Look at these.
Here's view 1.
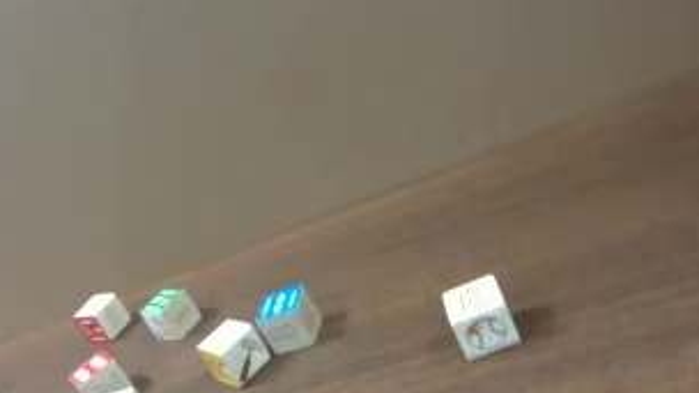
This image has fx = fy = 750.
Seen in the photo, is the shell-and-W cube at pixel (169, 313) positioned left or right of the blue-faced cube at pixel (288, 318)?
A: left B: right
A
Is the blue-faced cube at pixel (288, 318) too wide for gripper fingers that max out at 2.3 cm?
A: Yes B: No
A
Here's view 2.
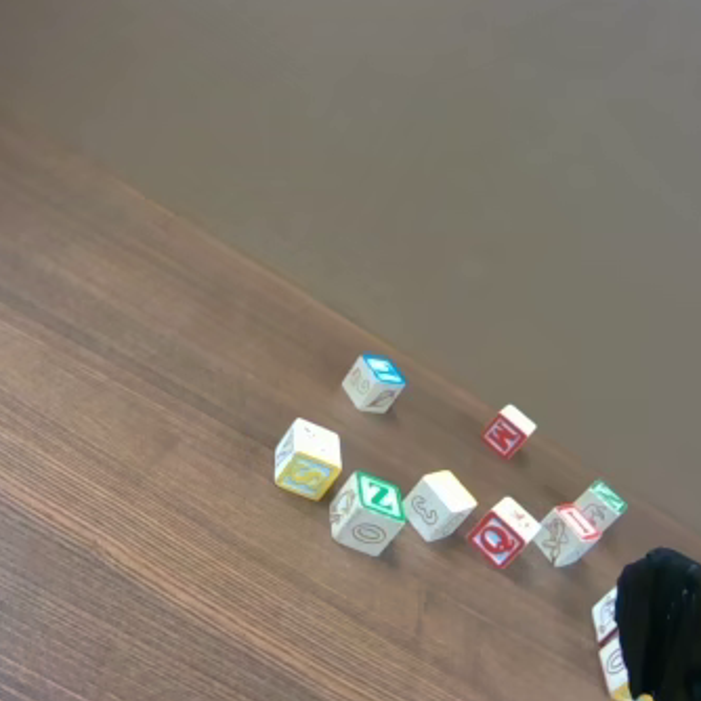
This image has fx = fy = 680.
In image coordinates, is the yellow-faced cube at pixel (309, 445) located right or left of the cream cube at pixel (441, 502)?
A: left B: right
A
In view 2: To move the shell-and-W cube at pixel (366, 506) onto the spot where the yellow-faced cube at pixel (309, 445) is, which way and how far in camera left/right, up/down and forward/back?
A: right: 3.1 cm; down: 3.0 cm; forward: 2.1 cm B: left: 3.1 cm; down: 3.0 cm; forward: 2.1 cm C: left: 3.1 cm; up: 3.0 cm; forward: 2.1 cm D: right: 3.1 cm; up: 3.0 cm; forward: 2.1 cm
C
